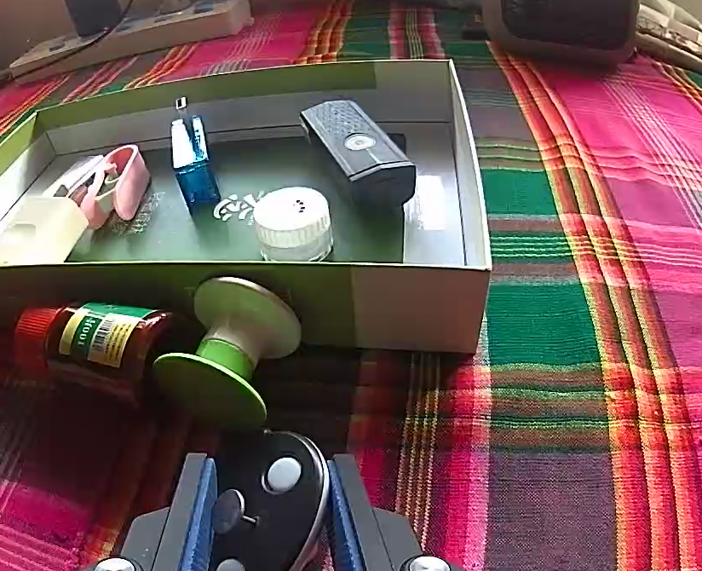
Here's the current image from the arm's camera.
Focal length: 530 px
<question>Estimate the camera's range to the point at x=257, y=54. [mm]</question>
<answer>375</answer>
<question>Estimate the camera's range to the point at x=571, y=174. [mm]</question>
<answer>226</answer>
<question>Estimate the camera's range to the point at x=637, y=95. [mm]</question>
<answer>299</answer>
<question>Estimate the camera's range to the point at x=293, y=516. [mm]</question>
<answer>103</answer>
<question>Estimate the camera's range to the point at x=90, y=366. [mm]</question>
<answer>130</answer>
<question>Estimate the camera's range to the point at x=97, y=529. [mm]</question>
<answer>121</answer>
